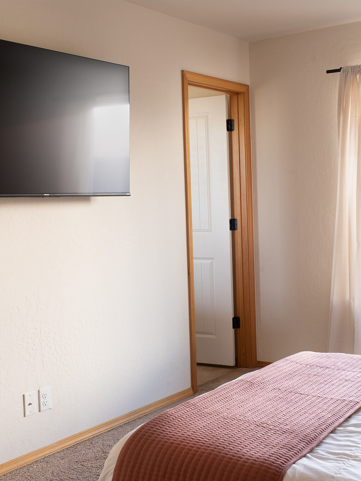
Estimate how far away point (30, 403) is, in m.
2.734
